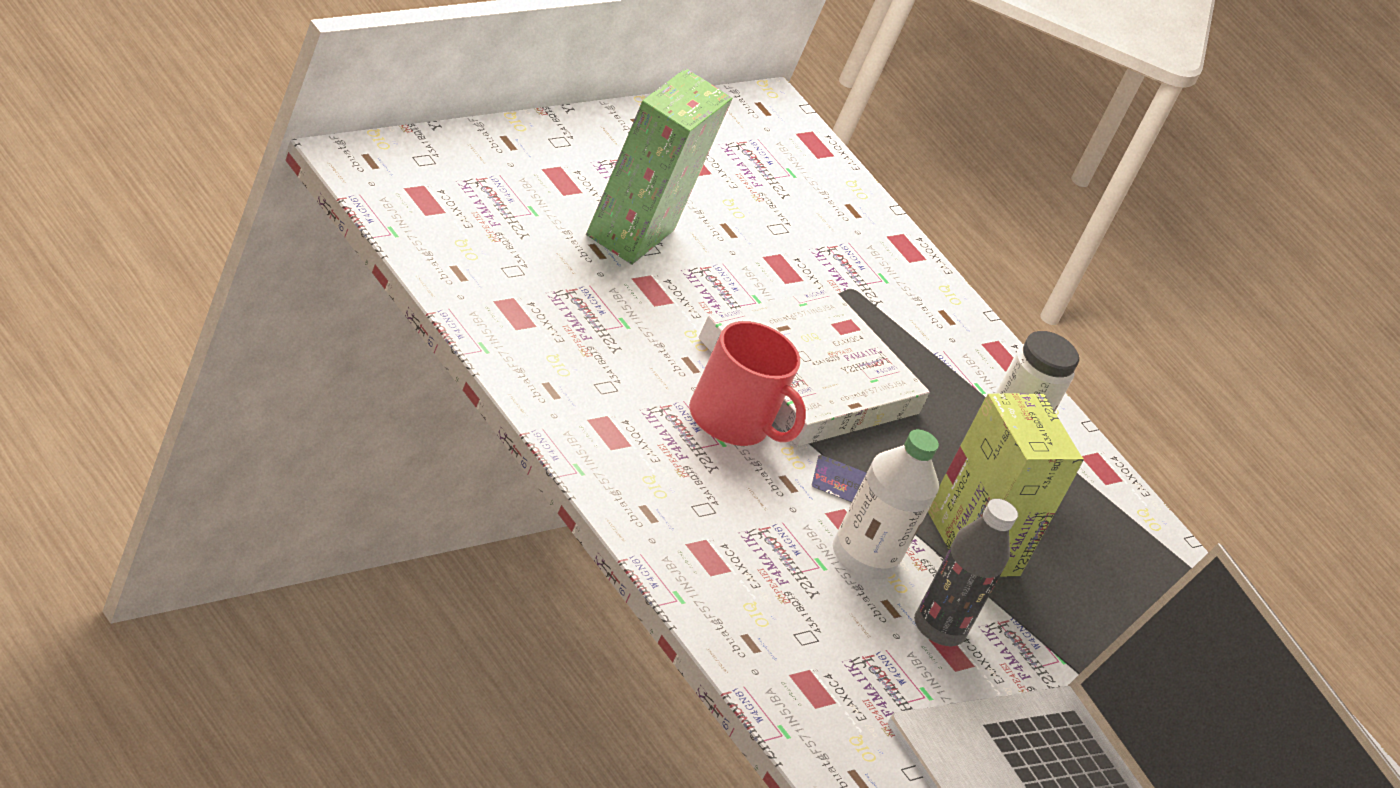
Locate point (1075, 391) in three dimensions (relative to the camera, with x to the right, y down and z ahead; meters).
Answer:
(0.524, -0.003, 5.364)

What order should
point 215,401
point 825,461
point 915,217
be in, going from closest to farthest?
point 825,461
point 215,401
point 915,217

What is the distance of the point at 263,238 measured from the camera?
4.029m

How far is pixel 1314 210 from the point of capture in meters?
5.958

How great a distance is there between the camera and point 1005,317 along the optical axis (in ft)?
17.852

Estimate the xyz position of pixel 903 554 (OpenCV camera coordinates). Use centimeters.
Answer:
(19.7, 15.6, 373.0)

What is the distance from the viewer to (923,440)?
366.6cm

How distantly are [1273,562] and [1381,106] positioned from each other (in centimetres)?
131.1

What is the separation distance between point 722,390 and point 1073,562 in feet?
1.312

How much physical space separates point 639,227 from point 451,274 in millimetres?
216

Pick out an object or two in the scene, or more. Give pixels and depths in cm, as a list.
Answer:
- mug (748, 385): 376.8 cm

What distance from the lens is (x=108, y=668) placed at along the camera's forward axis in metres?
4.299

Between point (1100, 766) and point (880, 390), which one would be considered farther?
point (880, 390)

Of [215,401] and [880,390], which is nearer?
[880,390]

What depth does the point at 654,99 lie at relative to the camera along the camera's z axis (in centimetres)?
389.7

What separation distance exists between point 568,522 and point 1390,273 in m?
2.539

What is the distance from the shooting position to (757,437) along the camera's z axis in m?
3.820

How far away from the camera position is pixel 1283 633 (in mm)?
3575
